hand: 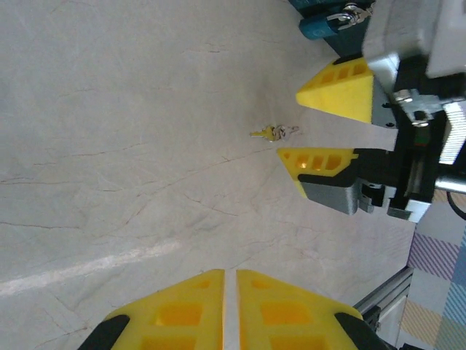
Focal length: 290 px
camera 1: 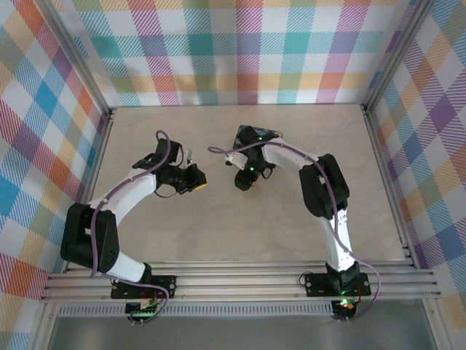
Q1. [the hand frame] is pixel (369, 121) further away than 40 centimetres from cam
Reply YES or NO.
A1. NO

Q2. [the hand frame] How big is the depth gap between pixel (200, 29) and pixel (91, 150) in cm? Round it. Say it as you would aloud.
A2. three centimetres

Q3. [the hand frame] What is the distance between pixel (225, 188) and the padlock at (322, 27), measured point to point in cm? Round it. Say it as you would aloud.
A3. sixteen centimetres

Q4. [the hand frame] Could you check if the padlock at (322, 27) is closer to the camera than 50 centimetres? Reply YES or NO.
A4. YES

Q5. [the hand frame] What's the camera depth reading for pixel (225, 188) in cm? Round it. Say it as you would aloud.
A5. twenty-three centimetres

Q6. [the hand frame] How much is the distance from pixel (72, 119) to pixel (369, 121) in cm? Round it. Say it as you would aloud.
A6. twenty centimetres

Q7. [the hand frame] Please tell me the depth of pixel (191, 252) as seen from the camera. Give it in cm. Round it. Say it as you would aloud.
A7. twenty-two centimetres

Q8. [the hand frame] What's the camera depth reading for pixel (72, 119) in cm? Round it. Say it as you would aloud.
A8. fifteen centimetres

